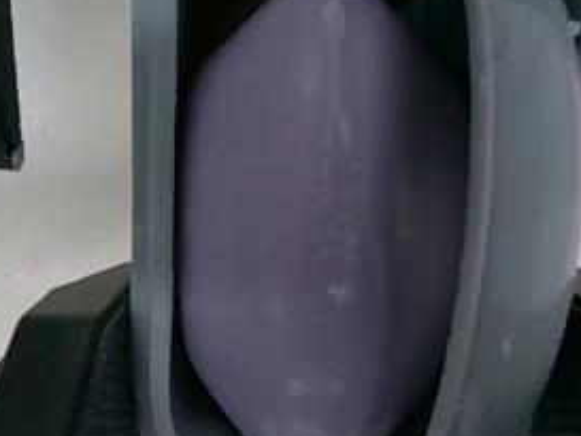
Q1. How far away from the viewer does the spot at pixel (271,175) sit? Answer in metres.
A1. 0.066

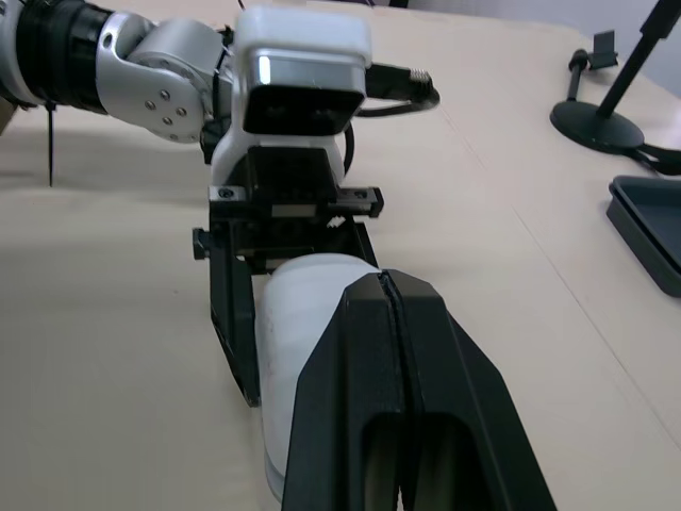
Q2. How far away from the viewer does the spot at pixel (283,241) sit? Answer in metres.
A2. 0.187

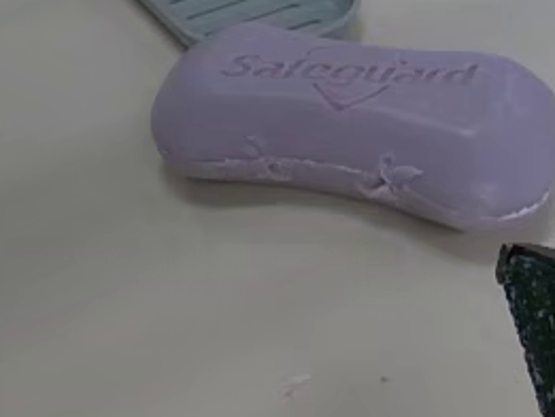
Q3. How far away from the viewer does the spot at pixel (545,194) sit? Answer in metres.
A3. 0.174

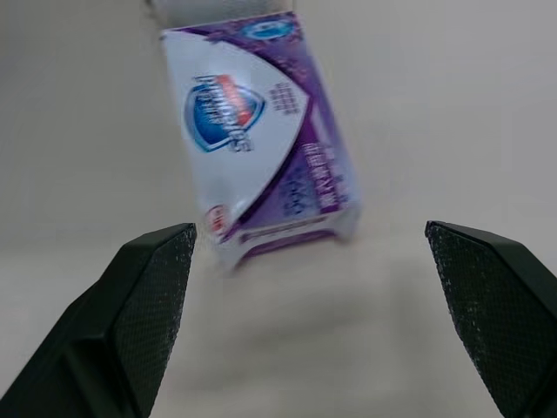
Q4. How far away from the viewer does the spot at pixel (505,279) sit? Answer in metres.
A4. 0.068

